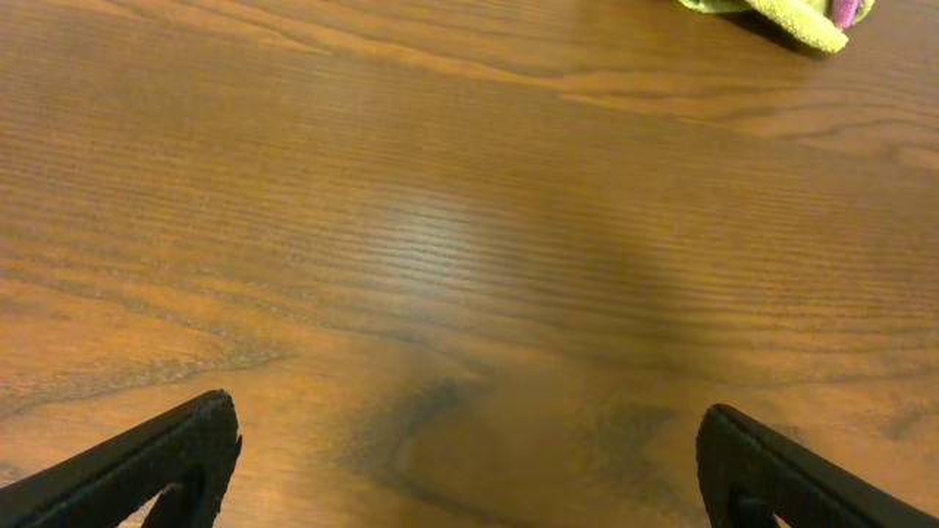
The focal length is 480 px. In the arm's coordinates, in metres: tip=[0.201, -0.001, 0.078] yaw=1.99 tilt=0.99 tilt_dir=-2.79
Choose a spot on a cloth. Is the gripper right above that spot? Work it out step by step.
Cloth: at (816, 21)
Spot straight below the gripper: (437, 490)
Error right in the picture: about 0.242 m
Error up in the picture: about 0.290 m
Picture right, in the arm's axes = (cos(yaw), sin(yaw)) = (cos(1.99), sin(1.99)) = (-0.407, 0.913)
Picture up, in the arm's axes = (-sin(yaw), cos(yaw)) = (-0.913, -0.407)
Move = error right * picture right + error up * picture up = 0.242 * (-0.407, 0.913) + 0.290 * (-0.913, -0.407) = (-0.363, 0.103) m
New position = tip + move = (0.201, -0.001) + (-0.363, 0.103) = (-0.162, 0.102) m
Distance to move = sqrt((-0.363)^2 + 0.103^2) = 0.377 m
Lined up (within 0.02 m)? 0.377 >= 0.02, so no
